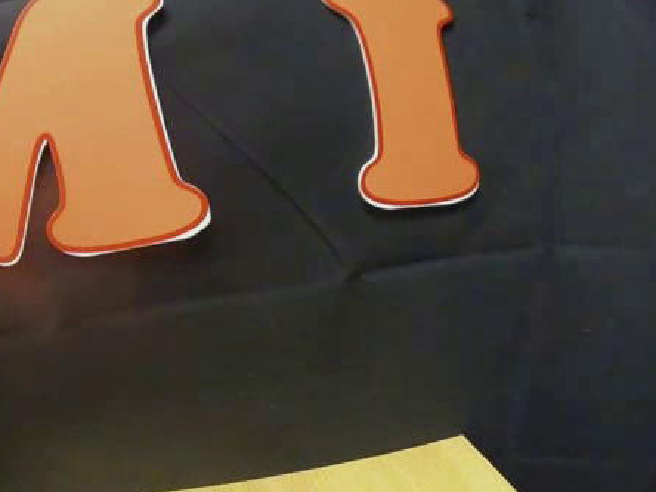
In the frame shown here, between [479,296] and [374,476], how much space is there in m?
0.319

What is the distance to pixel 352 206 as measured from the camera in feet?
1.677

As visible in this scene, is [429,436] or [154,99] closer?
[154,99]

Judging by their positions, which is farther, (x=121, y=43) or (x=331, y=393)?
(x=331, y=393)

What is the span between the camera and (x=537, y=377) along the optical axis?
70.4 centimetres

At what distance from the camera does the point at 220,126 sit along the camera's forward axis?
1.440ft

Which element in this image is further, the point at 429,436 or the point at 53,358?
the point at 429,436

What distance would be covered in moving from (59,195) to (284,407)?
381 millimetres

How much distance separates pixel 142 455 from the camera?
1.674ft

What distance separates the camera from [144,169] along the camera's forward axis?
425 millimetres

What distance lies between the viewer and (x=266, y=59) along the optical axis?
0.437 metres

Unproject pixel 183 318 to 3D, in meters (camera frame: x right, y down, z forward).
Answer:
(-0.151, 0.086, 0.478)

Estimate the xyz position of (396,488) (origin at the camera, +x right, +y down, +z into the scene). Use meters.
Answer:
(0.125, 0.365, 0.593)

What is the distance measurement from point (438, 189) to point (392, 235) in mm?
82

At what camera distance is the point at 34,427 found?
0.450m

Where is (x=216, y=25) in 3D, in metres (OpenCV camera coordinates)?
(-0.079, -0.246, 0.413)

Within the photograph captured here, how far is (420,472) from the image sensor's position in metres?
0.628

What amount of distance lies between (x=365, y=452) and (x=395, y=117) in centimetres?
50.6

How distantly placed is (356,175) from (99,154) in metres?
0.257

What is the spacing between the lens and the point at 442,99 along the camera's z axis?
0.508 m

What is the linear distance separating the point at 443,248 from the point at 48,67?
0.473 m
